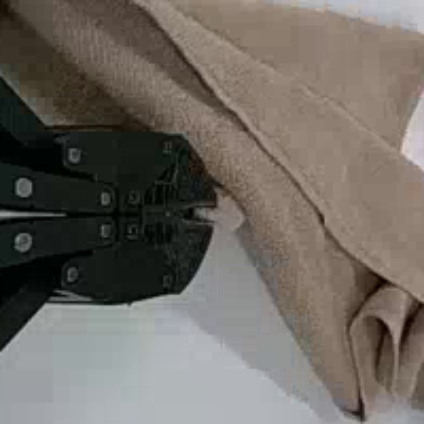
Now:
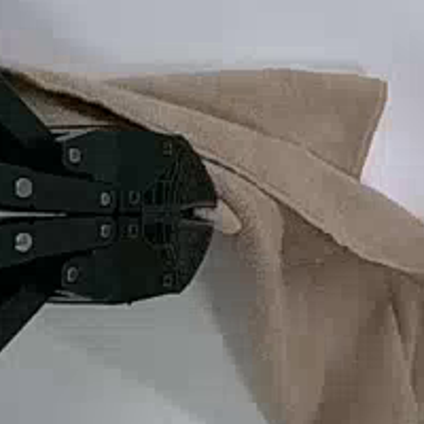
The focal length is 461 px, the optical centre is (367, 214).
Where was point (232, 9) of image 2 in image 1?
out of view
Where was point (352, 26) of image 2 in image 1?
out of view
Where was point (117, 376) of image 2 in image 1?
[60, 318]
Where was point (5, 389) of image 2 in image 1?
out of view
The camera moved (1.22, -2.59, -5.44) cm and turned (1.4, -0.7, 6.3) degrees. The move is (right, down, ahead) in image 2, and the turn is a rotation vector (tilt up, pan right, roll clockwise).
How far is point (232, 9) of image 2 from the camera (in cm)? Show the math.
Same point in image 1: out of view, so can't triangulate
Estimated depth ≈ 33.4 cm
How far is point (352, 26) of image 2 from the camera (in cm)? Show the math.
Same point in image 1: out of view, so can't triangulate
Estimated depth ≈ 43.9 cm
